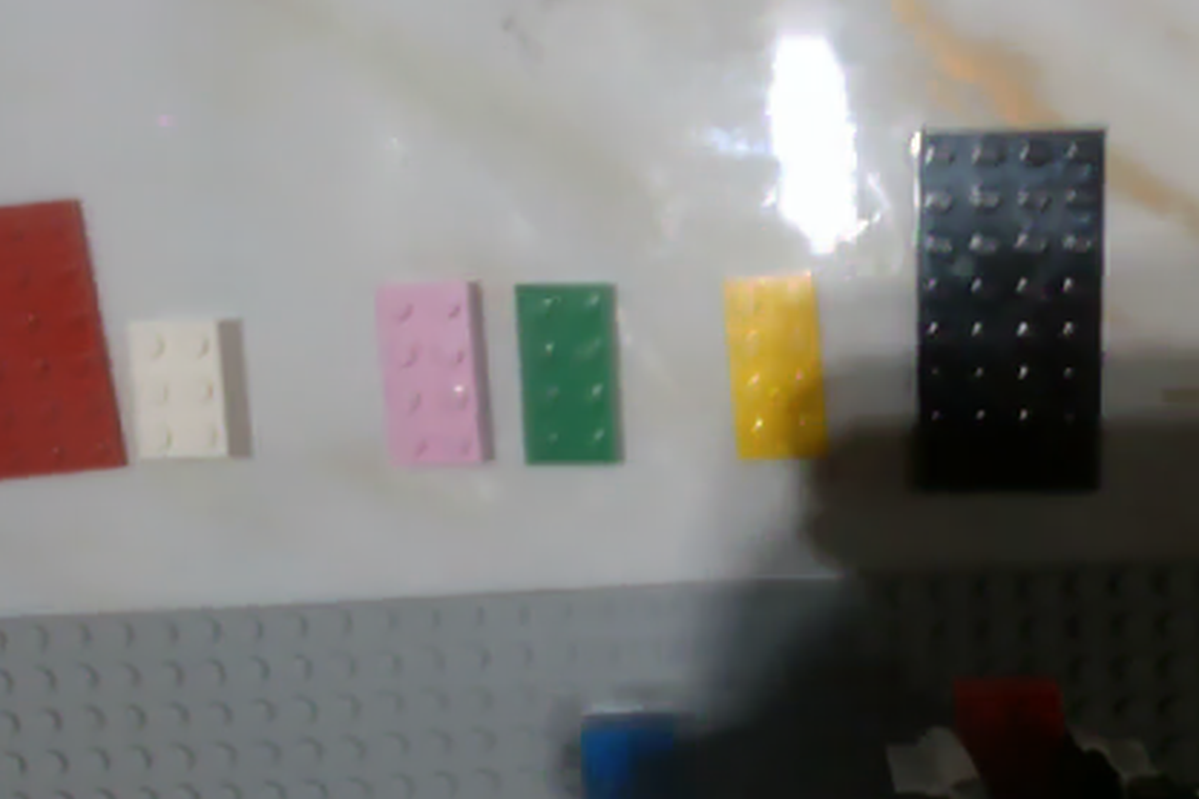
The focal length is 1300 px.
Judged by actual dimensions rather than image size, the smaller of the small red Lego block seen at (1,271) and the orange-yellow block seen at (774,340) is the orange-yellow block.
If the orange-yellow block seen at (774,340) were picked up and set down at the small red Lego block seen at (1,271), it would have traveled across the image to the left.
